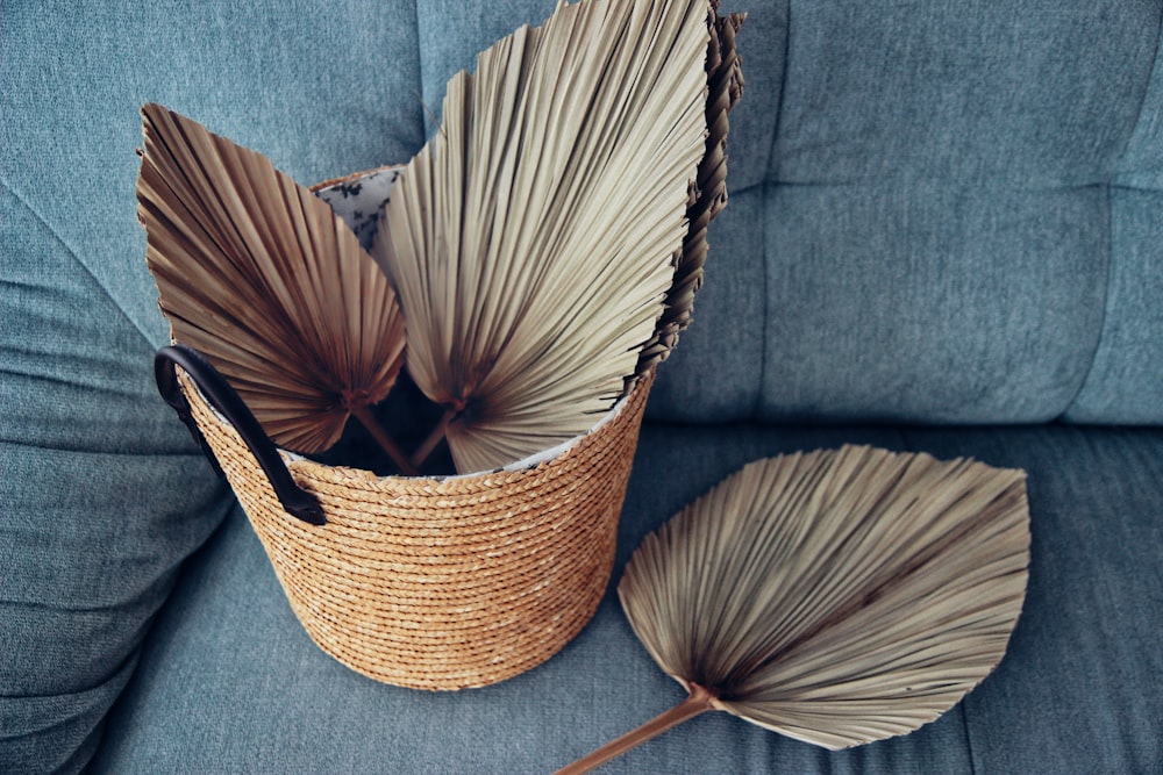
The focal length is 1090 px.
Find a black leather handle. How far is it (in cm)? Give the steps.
Pixel: (235, 418)
Endpoints: (161, 349), (323, 523)
Size in the image = √((323 − 161)² + (523 − 349)²) = 238 px
Real size ≈ 13.1 cm
Distance from the camera = focal length × real size ÷ size in the image = 1090 × 13.1 ÷ 238 = 60.0 cm
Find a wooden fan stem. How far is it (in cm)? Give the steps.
Pixel: (384, 439)
Endpoints: (356, 407), (414, 475)
Size in the image = √((414 − 356)² + (475 − 407)²) = 89 px
Real size ≈ 6.6 cm
Distance from the camera = focal length × real size ÷ size in the image = 1090 × 6.6 ÷ 89 = 80.8 cm
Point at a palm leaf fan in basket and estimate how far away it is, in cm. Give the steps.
Pixel: (266, 285)
Endpoints: (144, 107), (406, 469)
Size in the image = √((406 − 144)² + (469 − 107)²) = 447 px
Real size ≈ 30.1 cm
Distance from the camera = focal length × real size ÷ size in the image = 1090 × 30.1 ÷ 447 = 73.4 cm
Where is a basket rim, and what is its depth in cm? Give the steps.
Pixel: (466, 478)
Endpoints: (219, 422), (623, 411)
Size in the image = √((623 − 219)² + (422 − 411)²) = 404 px
Real size ≈ 24.2 cm
Distance from the camera = focal length × real size ÷ size in the image = 1090 × 24.2 ÷ 404 = 65.3 cm
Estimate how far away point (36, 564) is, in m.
0.757
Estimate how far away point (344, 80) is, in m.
0.829
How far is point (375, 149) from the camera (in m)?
0.850
